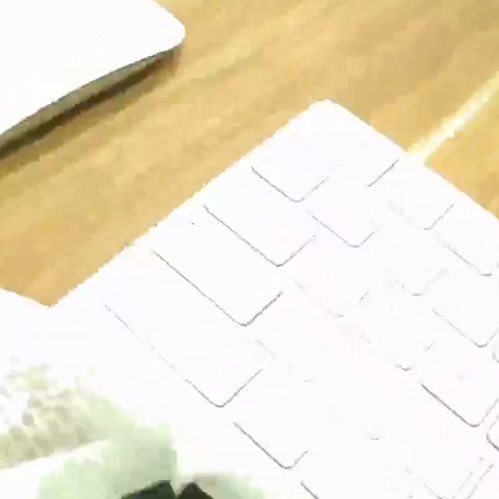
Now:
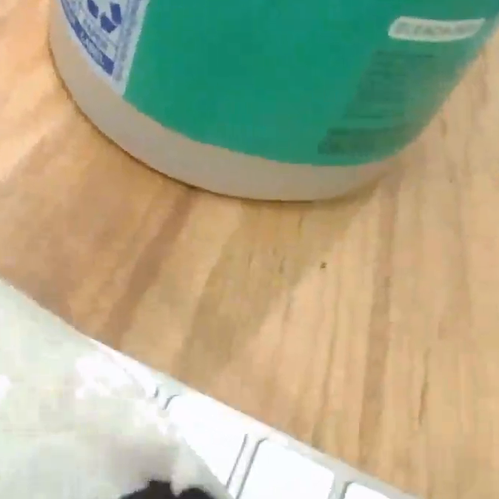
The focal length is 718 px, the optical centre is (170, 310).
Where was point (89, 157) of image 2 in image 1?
out of view
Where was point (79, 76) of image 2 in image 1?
out of view
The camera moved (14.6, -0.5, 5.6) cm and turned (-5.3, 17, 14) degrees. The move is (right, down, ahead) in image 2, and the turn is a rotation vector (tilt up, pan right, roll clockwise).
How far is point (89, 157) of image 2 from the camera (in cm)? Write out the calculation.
In image 1: out of view, so can't triangulate
Depth ≈ 17.6 cm
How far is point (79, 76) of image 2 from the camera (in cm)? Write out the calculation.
In image 1: out of view, so can't triangulate
Depth ≈ 17.3 cm
